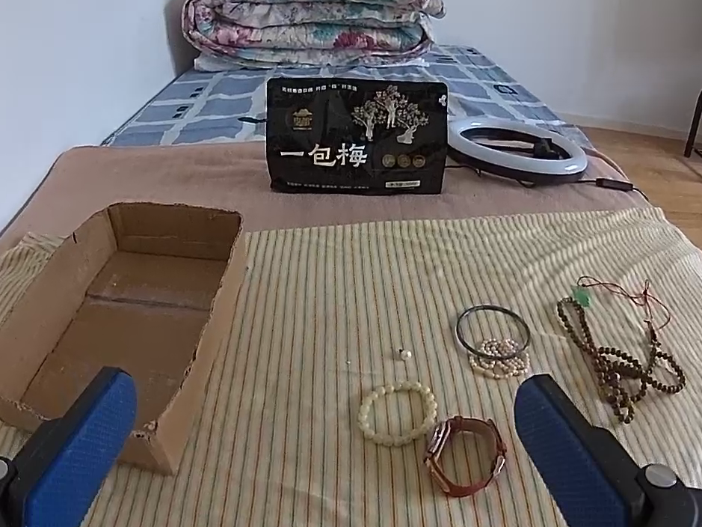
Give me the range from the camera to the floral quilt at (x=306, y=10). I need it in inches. 46.7 in.
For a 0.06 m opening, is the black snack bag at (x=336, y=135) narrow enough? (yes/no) No.
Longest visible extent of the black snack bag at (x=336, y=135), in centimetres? 23.6 cm.
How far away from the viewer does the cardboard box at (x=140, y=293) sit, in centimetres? 43.4 cm.
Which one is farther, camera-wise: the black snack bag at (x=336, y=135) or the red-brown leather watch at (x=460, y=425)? The black snack bag.
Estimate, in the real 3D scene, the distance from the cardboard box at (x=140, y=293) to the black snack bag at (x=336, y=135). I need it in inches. 12.5 in.
